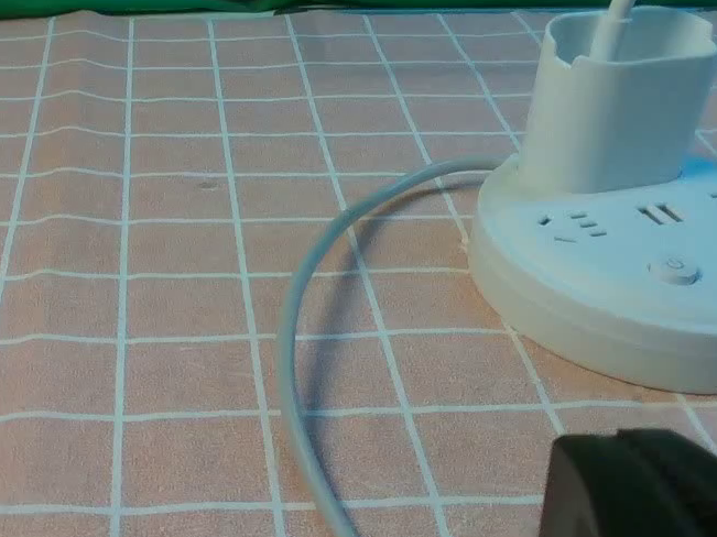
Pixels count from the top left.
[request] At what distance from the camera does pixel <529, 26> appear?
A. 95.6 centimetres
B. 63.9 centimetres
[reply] B
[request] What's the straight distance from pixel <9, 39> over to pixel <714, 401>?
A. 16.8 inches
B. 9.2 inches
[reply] A
